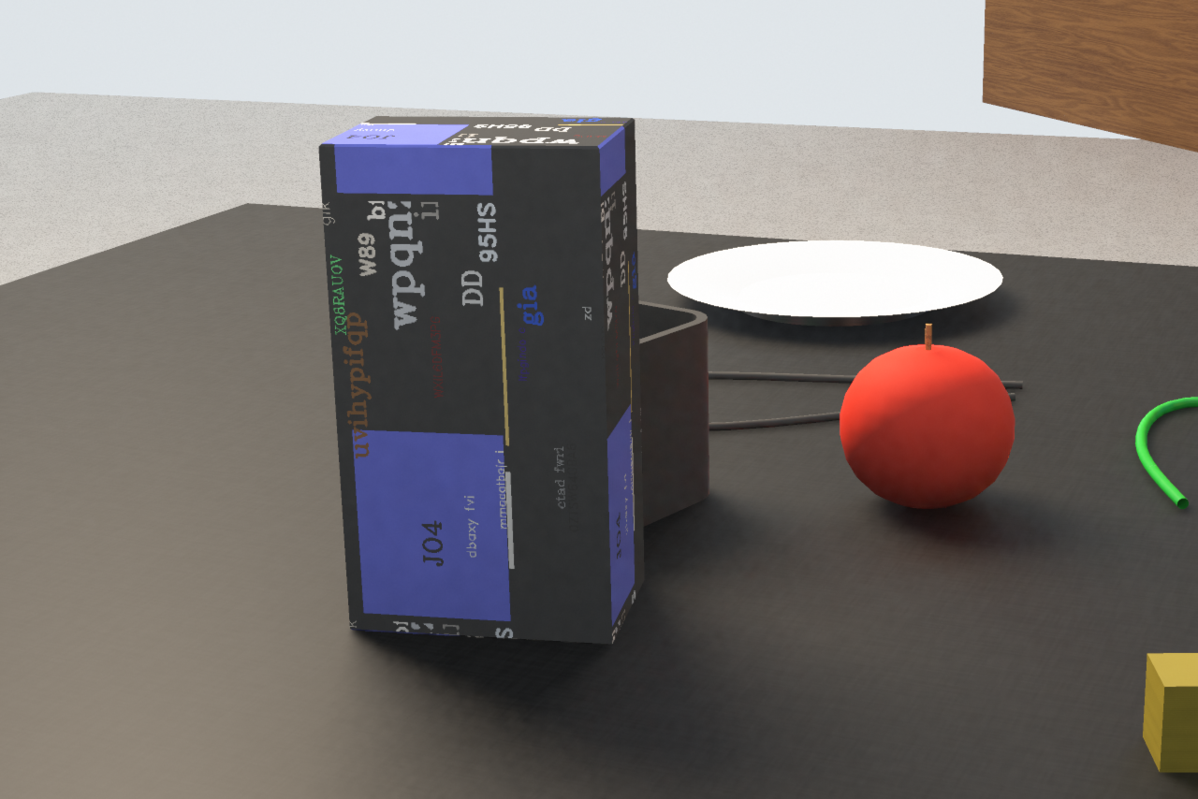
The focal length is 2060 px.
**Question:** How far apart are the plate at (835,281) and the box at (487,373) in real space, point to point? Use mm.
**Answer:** 532

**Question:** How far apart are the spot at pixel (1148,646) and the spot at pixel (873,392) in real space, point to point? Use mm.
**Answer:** 160

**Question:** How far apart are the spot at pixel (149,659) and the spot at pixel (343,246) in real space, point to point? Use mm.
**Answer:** 155

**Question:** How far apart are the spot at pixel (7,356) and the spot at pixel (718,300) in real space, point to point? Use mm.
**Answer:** 375

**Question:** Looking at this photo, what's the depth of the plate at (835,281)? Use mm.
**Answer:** 1174

